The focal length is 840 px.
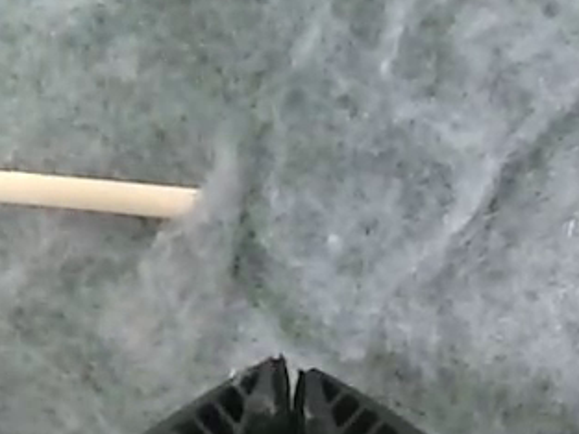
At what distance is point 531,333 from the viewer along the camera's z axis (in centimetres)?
13.7

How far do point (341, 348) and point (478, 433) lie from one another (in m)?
0.026

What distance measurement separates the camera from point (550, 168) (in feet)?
0.469

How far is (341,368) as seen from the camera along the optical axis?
14.0cm

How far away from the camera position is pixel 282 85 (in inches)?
6.06

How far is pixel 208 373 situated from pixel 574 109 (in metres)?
0.078

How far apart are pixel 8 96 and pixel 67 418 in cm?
6.1

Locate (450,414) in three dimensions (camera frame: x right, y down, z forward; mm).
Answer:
(26, 32, 135)

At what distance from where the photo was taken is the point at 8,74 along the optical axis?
0.163 meters

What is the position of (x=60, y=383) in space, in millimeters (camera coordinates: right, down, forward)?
(-40, 29, 147)

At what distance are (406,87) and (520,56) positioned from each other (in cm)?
2.1

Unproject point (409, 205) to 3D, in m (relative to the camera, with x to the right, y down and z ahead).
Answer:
(0.021, -0.002, 0.145)

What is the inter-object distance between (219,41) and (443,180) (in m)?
0.049

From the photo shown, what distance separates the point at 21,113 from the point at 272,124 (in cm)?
4.8

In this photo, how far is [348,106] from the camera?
0.151 metres

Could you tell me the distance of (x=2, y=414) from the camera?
14.7cm

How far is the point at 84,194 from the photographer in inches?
6.03

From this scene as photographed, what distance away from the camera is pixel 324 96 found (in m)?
0.152
